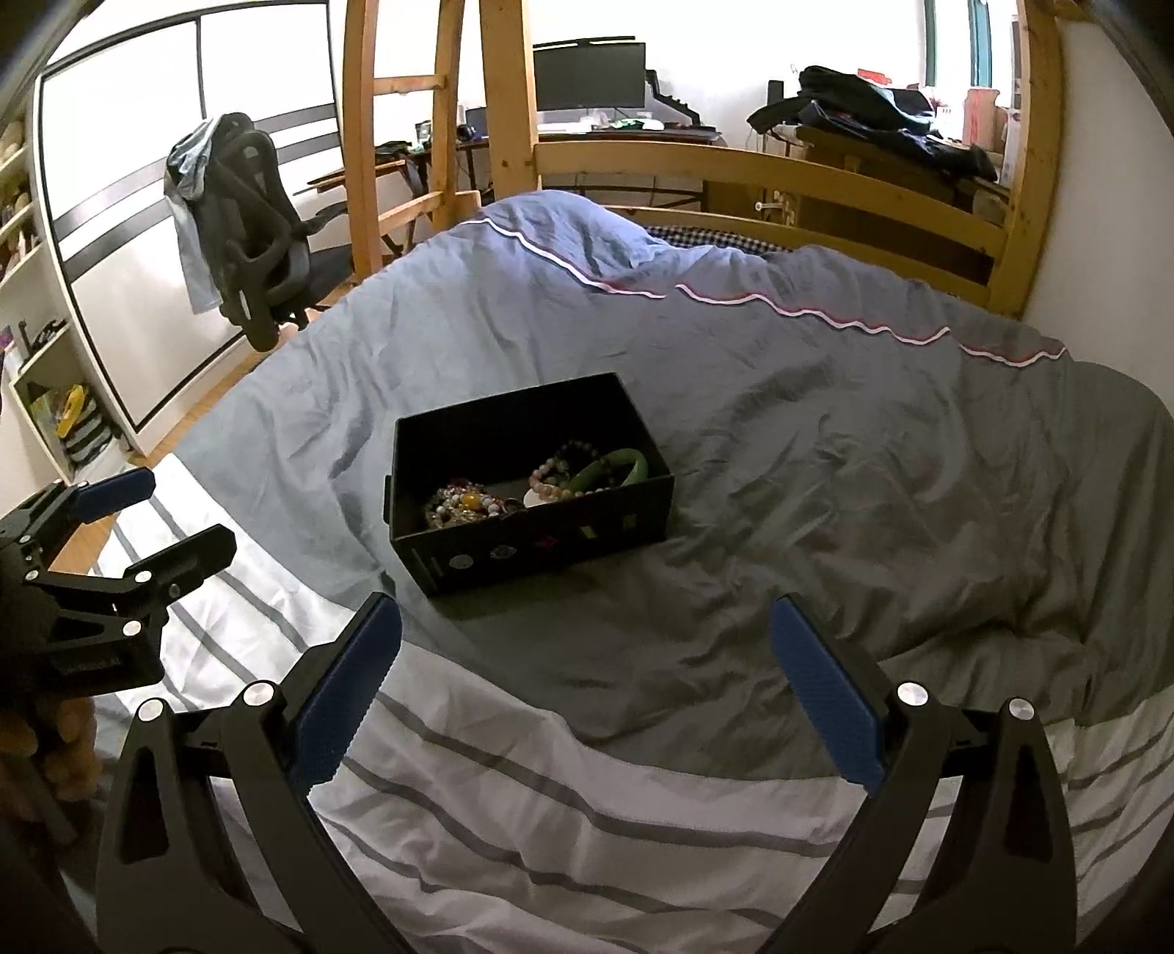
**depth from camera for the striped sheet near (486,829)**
about 176 mm

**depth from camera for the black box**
about 347 mm

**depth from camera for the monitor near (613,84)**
about 1317 mm

